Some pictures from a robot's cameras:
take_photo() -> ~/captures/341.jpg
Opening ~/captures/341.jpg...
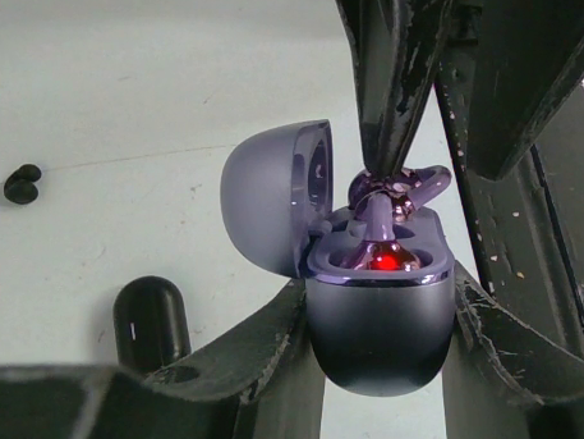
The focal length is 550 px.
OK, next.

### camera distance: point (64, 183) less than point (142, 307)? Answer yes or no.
No

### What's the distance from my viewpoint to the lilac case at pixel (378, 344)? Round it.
9cm

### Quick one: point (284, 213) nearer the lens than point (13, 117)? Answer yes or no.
Yes

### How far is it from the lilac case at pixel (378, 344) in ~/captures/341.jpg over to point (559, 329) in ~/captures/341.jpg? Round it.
31cm

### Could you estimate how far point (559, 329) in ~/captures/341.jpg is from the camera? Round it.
34cm

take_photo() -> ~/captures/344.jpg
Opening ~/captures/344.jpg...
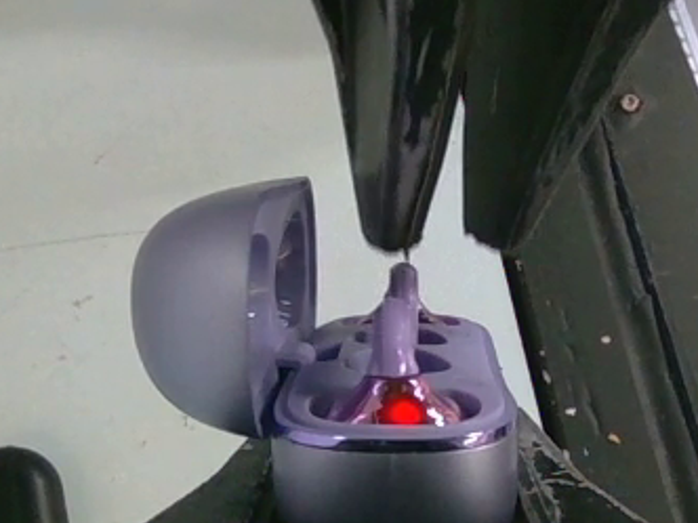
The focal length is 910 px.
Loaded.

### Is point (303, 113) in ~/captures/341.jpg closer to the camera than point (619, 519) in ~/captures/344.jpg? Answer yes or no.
No

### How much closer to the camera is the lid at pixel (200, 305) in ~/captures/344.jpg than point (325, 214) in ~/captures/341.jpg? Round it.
2cm

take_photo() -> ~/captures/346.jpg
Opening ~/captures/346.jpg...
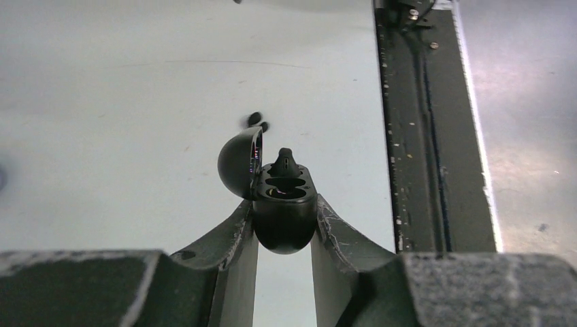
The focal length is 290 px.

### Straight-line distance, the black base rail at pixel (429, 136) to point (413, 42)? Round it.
14cm

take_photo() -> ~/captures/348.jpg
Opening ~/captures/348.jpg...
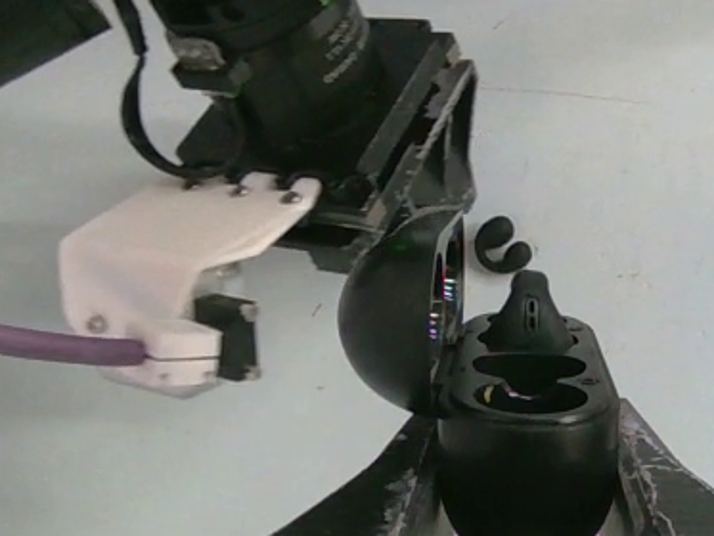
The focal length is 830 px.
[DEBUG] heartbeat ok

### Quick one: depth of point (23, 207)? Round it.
43cm

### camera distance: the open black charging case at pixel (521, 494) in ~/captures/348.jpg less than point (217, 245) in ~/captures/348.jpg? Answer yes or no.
Yes

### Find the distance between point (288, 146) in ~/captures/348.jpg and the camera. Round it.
28cm

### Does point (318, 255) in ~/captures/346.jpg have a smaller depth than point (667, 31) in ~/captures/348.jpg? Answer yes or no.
Yes

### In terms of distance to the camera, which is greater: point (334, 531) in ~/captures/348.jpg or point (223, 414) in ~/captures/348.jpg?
Point (223, 414) in ~/captures/348.jpg

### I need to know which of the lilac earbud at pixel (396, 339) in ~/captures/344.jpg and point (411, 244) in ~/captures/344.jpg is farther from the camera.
Point (411, 244) in ~/captures/344.jpg

